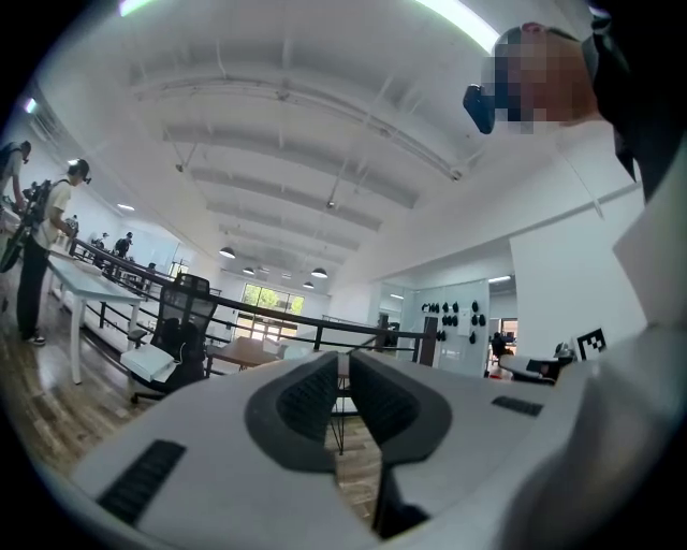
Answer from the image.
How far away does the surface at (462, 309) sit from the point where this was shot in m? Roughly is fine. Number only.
3.4
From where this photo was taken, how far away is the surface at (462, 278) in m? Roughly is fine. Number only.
3.5
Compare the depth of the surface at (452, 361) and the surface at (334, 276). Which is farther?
surface at (334, 276)
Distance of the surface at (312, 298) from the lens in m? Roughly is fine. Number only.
6.8
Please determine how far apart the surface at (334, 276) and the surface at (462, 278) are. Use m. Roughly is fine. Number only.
4.9
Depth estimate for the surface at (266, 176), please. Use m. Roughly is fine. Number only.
3.3
